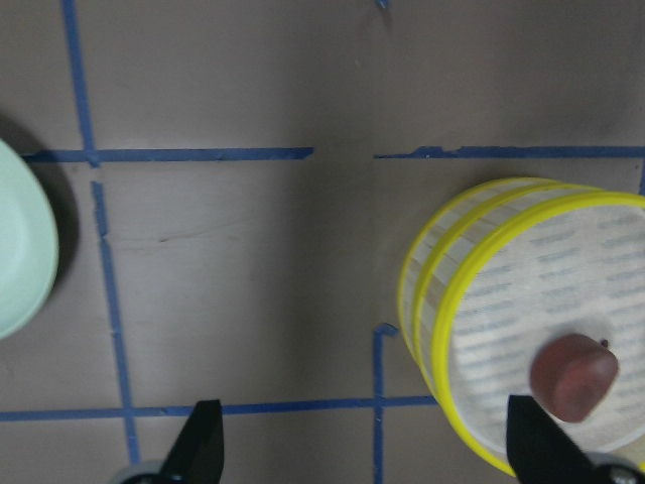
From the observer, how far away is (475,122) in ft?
1.326

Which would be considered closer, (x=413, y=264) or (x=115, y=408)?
(x=413, y=264)

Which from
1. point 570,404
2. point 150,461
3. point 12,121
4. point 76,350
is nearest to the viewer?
point 570,404

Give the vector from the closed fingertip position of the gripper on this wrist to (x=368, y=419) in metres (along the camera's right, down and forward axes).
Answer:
(0.030, 0.117, 0.303)

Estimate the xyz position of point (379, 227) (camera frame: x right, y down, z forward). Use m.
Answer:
(0.049, -0.015, 0.420)

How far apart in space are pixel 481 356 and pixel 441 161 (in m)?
0.168

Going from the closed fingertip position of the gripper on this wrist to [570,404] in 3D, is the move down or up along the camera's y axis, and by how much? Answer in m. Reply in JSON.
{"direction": "down", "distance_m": 0.057}

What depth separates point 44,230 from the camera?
0.385 m

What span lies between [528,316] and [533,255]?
0.156 feet

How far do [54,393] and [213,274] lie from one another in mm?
191

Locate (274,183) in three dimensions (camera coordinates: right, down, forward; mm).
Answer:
(-44, -53, 406)

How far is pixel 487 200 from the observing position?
364 mm

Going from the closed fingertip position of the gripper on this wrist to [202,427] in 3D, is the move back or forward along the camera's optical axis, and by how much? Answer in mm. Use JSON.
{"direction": "back", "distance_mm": 31}

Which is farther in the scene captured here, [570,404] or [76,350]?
[76,350]

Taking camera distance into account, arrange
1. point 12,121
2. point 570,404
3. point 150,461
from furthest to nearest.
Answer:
point 150,461 > point 12,121 > point 570,404

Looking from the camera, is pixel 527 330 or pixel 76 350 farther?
pixel 76 350

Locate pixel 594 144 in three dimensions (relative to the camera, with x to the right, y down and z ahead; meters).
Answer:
(0.239, -0.088, 0.415)

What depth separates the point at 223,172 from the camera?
401 millimetres

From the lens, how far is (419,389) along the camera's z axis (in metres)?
0.459

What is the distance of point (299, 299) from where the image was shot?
1.414 ft

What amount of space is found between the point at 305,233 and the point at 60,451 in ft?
1.052

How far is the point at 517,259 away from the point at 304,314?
7.58 inches

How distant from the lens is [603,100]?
40.7 centimetres

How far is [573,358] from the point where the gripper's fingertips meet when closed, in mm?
243

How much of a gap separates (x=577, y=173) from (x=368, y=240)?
0.649ft

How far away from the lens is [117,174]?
1.299 ft

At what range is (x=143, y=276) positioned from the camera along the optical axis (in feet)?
1.369
